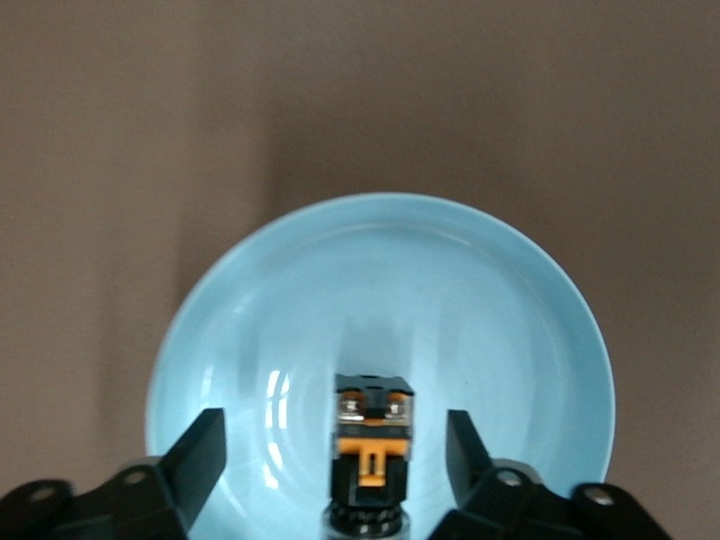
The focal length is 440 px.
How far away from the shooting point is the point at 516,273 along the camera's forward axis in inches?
6.97

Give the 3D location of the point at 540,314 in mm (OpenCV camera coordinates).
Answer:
(74, 17, 182)

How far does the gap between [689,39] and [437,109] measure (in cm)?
11.2

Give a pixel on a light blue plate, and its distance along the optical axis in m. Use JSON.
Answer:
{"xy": [484, 316], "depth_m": 0.184}

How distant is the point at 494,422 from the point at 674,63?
0.172 m

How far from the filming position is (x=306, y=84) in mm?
175

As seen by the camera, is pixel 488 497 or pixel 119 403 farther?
pixel 119 403

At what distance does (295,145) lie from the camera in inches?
6.98

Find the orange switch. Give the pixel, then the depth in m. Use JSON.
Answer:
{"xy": [371, 451], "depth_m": 0.151}

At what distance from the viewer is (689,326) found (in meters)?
0.197

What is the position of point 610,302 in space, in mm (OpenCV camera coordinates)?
(110, 12, 193)

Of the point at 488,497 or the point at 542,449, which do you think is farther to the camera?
the point at 542,449

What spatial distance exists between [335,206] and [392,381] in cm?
7.2

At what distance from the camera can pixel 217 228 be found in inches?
7.03

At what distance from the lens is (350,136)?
7.03 inches

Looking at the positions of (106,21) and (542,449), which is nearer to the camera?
(106,21)

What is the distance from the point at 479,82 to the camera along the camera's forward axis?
0.180 metres

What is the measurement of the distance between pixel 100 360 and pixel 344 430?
0.356 feet

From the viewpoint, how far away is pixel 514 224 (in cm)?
18.7
